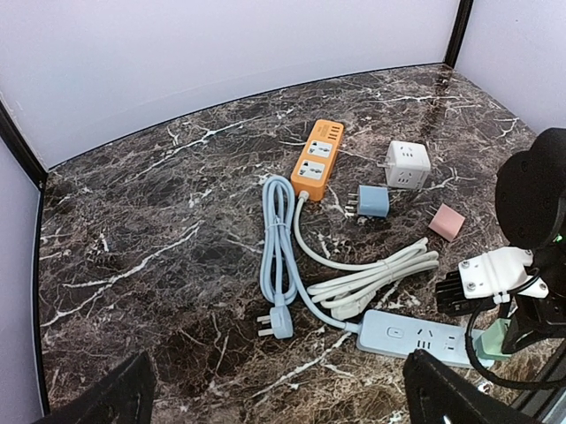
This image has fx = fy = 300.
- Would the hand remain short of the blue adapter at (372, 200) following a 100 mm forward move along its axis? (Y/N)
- Y
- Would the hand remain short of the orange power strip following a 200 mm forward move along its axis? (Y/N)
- Y
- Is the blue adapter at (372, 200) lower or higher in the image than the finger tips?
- higher
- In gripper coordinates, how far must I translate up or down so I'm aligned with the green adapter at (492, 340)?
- down 126 mm
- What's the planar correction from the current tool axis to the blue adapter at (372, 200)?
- right 130 mm, down 62 mm
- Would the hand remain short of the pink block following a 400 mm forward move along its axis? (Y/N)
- N
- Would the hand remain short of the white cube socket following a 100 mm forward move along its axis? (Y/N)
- Y
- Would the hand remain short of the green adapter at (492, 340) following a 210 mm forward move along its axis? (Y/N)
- N
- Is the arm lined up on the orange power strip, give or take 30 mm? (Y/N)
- N
